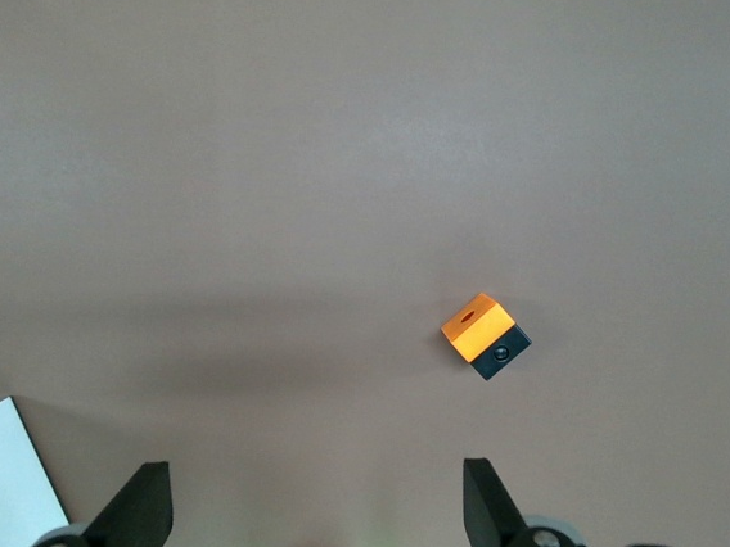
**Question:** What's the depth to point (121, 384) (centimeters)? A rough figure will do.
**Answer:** 66 centimeters

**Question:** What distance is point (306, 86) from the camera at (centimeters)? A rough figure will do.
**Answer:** 61 centimeters

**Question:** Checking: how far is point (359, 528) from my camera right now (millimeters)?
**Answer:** 696 millimeters

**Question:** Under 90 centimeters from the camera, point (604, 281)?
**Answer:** yes

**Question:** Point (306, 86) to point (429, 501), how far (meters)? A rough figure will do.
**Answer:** 0.58 meters

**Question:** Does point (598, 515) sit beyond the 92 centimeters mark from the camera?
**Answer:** no

